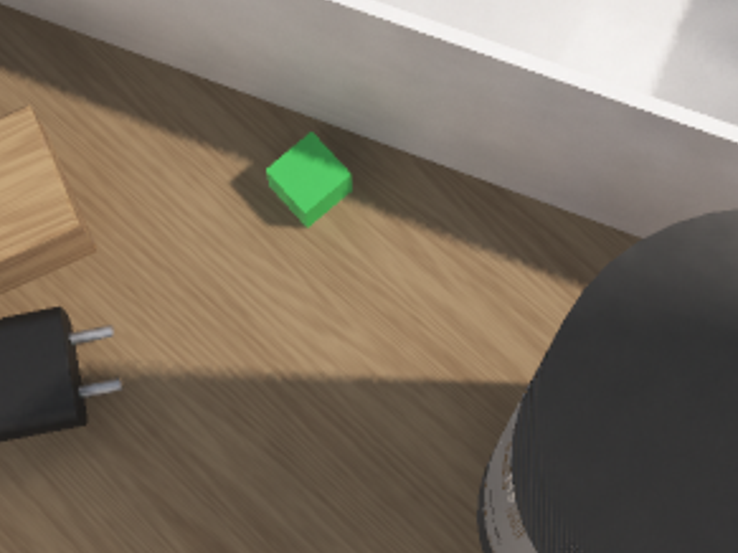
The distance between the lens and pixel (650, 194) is 0.556 m.
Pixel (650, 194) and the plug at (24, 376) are 0.211 m apart.
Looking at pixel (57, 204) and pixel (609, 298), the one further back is pixel (57, 204).
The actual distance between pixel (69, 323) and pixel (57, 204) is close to 0.048 m.
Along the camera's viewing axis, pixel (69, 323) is 0.594 m out.
